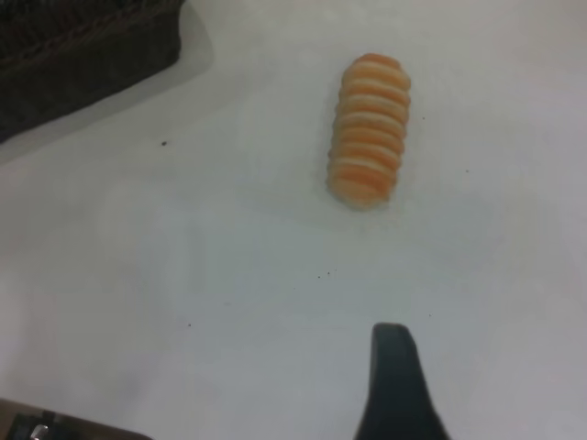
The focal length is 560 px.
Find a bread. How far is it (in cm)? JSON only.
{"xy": [373, 98], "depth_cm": 48.3}
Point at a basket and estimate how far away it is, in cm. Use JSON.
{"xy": [71, 52], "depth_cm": 45.7}
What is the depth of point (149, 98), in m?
0.544
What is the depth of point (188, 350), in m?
0.447
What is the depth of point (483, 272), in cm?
46.4
